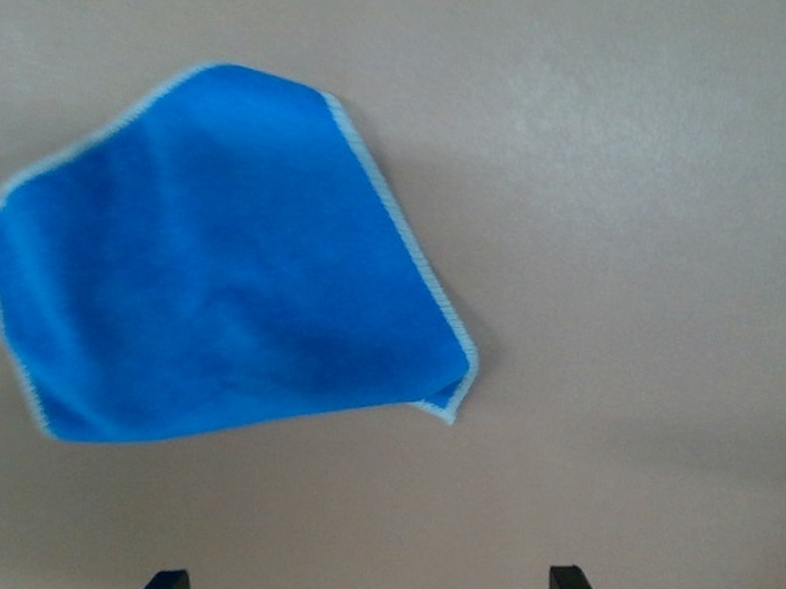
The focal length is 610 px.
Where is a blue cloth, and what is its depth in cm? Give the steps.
Location: (211, 266)
Endpoints: (30, 403), (396, 204)
Apparent size = √((396 − 30)² + (403 − 204)²) = 417 px
True size ≈ 23.2 cm
Depth = focal length × true size ÷ apparent size = 610 × 23.2 ÷ 417 = 33.9 cm
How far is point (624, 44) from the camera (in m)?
0.28
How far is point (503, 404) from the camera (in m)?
0.34
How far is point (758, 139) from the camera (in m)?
0.29
